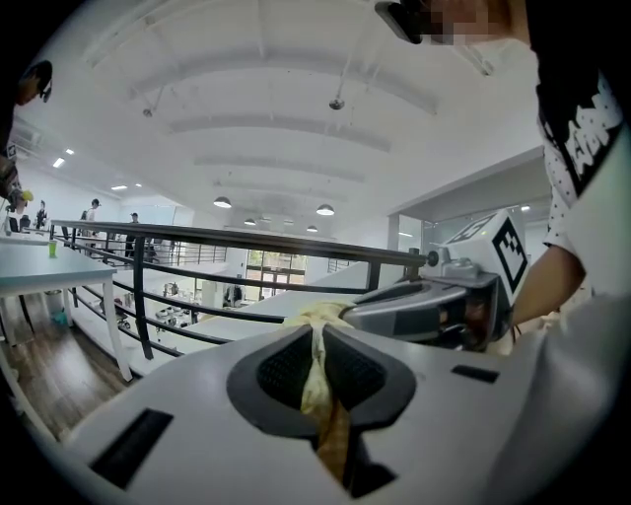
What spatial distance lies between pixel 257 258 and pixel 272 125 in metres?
6.45

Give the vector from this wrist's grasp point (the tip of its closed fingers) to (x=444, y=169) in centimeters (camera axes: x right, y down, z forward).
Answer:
(201.5, -135.7, 159.7)

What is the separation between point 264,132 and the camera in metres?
2.98

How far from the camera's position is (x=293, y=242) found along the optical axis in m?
0.72

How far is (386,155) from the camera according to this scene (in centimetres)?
331.7

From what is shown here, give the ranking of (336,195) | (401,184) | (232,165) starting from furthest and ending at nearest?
1. (336,195)
2. (232,165)
3. (401,184)

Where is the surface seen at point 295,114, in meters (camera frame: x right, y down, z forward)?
(-0.416, -2.965, 2.517)

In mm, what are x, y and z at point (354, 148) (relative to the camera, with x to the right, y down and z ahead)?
(1026, -2686, 3319)

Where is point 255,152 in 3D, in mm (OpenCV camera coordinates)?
(-1729, -2950, 3738)

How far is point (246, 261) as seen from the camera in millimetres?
7736

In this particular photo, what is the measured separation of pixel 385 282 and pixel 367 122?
10.942 ft

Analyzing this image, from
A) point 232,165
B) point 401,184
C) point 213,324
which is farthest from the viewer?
point 232,165

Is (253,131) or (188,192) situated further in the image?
(188,192)

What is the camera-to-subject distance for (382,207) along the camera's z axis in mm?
3629

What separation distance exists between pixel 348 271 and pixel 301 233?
5232mm

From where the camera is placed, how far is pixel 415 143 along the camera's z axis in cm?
225.7

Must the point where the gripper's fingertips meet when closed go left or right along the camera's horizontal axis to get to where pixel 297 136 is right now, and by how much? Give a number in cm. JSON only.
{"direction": "left", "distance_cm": 43.5}

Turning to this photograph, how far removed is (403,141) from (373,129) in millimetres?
741

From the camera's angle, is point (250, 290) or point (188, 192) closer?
point (188, 192)

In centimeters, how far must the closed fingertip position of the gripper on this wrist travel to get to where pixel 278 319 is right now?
73.4

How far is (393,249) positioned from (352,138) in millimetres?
2981

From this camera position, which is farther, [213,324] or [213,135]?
[213,135]

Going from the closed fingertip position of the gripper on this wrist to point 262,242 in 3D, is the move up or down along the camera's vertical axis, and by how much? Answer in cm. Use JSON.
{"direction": "up", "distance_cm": 10.3}

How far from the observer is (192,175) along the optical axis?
156.32 inches

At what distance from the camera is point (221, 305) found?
781.9 cm

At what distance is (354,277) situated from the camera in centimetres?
234.9

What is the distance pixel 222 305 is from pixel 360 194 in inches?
367.70
